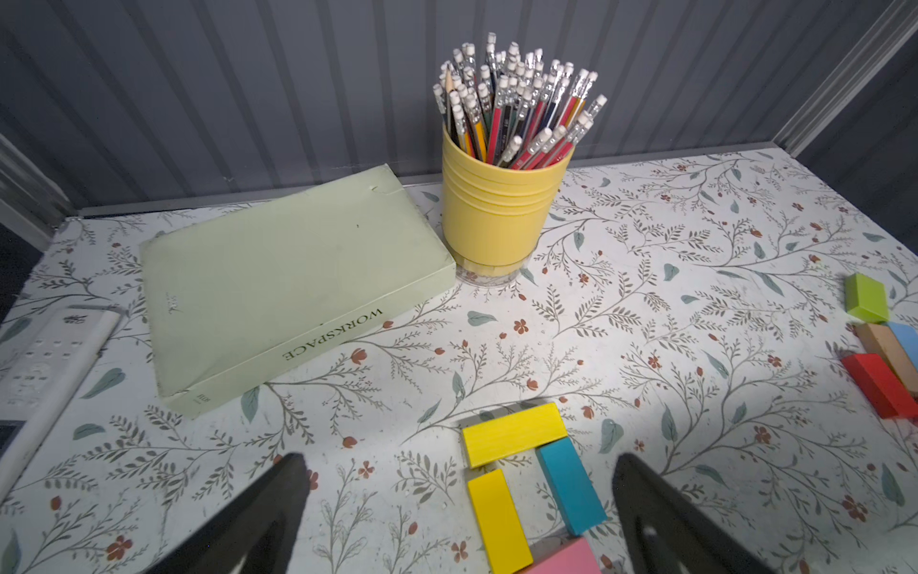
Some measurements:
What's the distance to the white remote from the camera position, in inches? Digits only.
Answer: 11.6
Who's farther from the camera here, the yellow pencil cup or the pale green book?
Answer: pale green book
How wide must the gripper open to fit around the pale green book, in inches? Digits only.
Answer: 6.9
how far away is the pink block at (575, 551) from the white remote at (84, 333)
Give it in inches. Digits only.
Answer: 18.0
